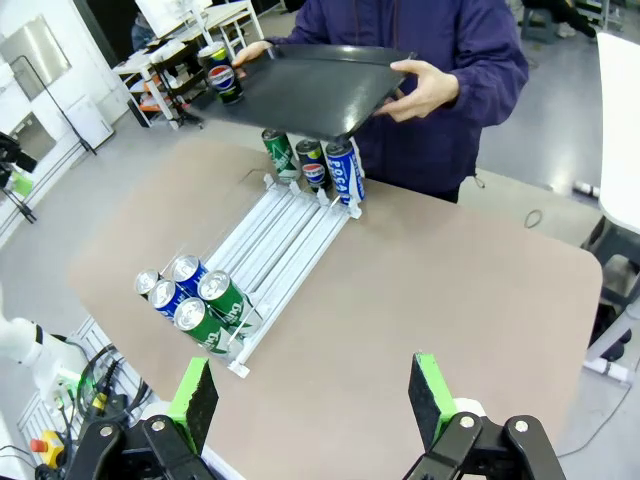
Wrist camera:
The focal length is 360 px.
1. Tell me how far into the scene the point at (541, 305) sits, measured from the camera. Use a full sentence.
The distance from the camera to the point at (541, 305) comes out to 50.1 centimetres.
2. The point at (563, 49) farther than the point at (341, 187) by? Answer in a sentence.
Depth-wise, the point at (563, 49) exceeds the point at (341, 187) by 184.3 centimetres.
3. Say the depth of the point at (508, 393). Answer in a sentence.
Judging by eye, the point at (508, 393) is 44.0 centimetres from the camera.
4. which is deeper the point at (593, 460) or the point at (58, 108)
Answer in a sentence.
Of the point at (593, 460) and the point at (58, 108), the one with the larger depth is the point at (58, 108).
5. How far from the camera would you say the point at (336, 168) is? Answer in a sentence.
Judging by eye, the point at (336, 168) is 65.1 centimetres from the camera.
